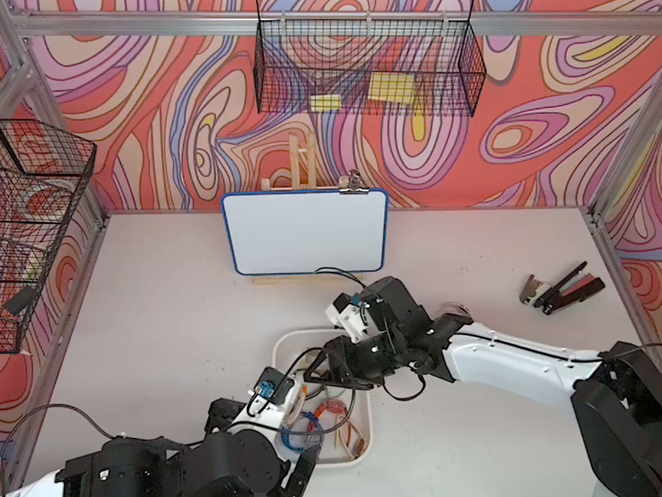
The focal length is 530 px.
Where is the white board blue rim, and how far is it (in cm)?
(268, 232), 98.8 cm
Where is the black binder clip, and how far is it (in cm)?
(354, 186), 91.7 cm
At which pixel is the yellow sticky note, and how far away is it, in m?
(398, 87), 0.913 m
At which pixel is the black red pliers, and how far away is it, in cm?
(549, 297), 103.4 cm
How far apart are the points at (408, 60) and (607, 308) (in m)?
0.634
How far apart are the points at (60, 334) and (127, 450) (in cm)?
70.6
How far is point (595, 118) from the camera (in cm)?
108.0
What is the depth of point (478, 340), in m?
0.622
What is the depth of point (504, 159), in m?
1.159
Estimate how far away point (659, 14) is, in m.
0.912
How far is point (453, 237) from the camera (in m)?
1.184
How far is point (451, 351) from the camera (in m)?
0.633
